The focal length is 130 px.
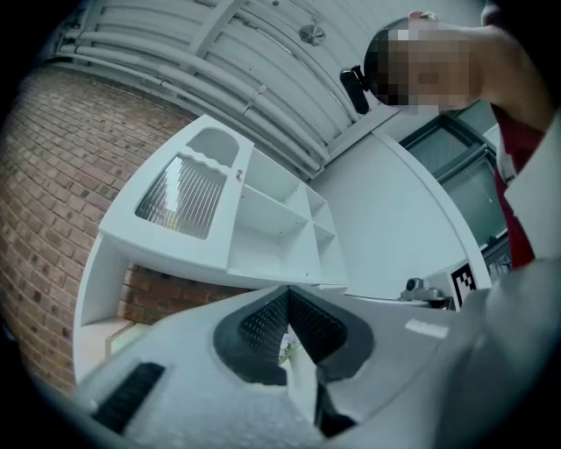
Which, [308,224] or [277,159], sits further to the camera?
[277,159]

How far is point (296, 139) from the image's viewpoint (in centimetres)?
143.3

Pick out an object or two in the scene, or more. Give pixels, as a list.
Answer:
- cabinet door (185,196)

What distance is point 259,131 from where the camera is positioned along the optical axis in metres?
1.108

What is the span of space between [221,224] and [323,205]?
87.8cm

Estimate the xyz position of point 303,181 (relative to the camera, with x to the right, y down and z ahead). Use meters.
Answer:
(0.288, -0.582, 1.788)

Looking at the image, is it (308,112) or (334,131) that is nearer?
(308,112)

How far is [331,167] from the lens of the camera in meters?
1.596

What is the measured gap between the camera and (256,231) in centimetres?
72.9

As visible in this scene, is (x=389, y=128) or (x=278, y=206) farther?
(x=389, y=128)

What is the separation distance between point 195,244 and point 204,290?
34.3cm

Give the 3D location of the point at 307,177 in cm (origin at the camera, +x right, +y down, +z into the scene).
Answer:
(33.2, -62.2, 175.0)

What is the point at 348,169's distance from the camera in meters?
1.386

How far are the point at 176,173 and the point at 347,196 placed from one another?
1398mm

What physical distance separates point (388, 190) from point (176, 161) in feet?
4.653

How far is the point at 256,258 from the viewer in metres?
0.655

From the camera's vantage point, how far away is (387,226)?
2.981 feet

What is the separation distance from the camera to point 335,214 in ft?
4.411
